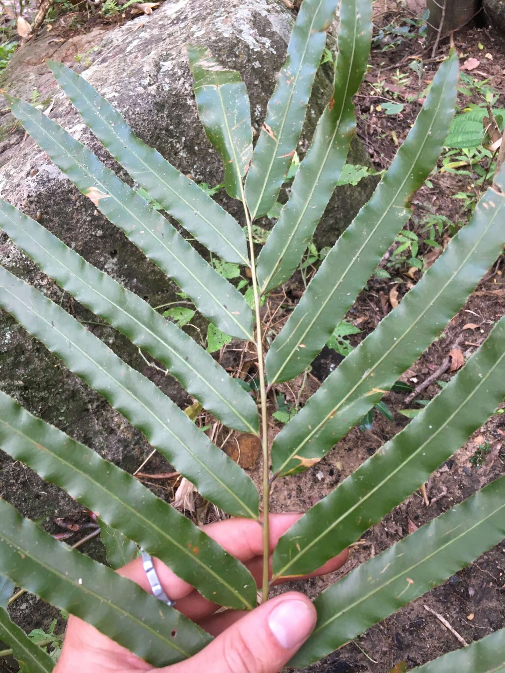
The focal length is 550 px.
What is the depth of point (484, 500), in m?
0.162
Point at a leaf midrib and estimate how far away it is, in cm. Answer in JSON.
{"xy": [360, 248], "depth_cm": 18.5}
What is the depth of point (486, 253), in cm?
16.4
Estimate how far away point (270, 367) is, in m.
0.196
